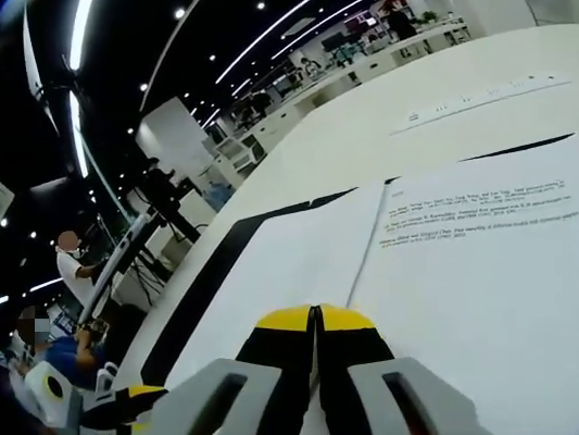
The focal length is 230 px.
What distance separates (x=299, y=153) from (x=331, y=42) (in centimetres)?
538.9

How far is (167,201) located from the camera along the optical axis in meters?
0.506

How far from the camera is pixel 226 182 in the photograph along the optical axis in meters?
3.917

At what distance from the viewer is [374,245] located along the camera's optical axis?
14.6 centimetres

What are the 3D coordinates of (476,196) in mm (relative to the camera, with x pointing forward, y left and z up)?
(108, -116, 12)

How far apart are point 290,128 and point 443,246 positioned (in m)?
2.527

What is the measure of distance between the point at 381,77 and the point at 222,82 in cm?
566.6

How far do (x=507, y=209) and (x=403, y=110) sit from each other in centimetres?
28.7

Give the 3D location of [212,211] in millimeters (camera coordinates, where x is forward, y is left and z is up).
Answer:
(1960, 686, 49)

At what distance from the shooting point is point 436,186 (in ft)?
0.463

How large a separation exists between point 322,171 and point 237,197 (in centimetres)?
28.6

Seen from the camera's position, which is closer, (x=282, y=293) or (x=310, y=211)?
(x=282, y=293)

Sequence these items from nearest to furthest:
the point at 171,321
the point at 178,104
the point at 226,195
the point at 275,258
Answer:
1. the point at 275,258
2. the point at 171,321
3. the point at 226,195
4. the point at 178,104

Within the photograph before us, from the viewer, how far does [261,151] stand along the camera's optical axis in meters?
3.079

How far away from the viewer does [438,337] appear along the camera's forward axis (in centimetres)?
7.5

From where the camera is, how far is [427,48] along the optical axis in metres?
2.734

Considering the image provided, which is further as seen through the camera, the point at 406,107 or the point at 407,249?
the point at 406,107

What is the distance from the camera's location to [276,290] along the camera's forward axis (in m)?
0.185

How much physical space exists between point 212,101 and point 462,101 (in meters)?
6.070

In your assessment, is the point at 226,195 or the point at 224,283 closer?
the point at 224,283

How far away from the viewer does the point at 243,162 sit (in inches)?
122.86

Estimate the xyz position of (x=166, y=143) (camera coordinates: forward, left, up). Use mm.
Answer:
(3862, 2428, 1411)

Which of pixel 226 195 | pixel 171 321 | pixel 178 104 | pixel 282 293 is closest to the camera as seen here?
pixel 282 293
